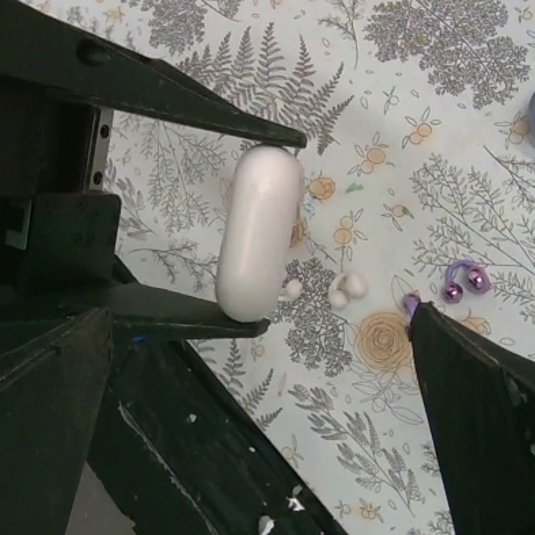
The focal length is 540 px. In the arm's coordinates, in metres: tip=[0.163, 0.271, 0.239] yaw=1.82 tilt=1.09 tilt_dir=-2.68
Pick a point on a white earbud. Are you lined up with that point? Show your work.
White earbud: pixel (349, 285)
Going straight down, the gripper lands at: (393, 335)
Offset right in the image ~ -0.027 m
Offset up in the image ~ 0.033 m
Image right, in the arm's axes = (cos(yaw), sin(yaw)) = (cos(1.82), sin(1.82)) = (-0.247, 0.969)
Image up, in the arm's axes = (-sin(yaw), cos(yaw)) = (-0.969, -0.247)
Move = offset right * image right + offset up * image up = -0.027 * (-0.247, 0.969) + 0.033 * (-0.969, -0.247) = (-0.025, -0.034) m
New position = tip + move = (0.163, 0.271) + (-0.025, -0.034) = (0.138, 0.237) m
Length of the move = sqrt((-0.025)**2 + (-0.034)**2) = 0.042 m
Lined up (within 0.02 m)? 0.042 >= 0.02, so no
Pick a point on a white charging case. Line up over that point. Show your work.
White charging case: pixel (268, 177)
Going straight down, the gripper lands at: (393, 335)
Offset right in the image ~ -0.010 m
Offset up in the image ~ 0.050 m
Image right, in the arm's axes = (cos(yaw), sin(yaw)) = (cos(1.82), sin(1.82)) = (-0.247, 0.969)
Image up, in the arm's axes = (-sin(yaw), cos(yaw)) = (-0.969, -0.247)
Move = offset right * image right + offset up * image up = -0.010 * (-0.247, 0.969) + 0.050 * (-0.969, -0.247) = (-0.046, -0.022) m
New position = tip + move = (0.163, 0.271) + (-0.046, -0.022) = (0.117, 0.249) m
Length of the move = sqrt((-0.046)**2 + (-0.022)**2) = 0.051 m
Lined up already (within 0.02 m)? 0.051 >= 0.02, so no
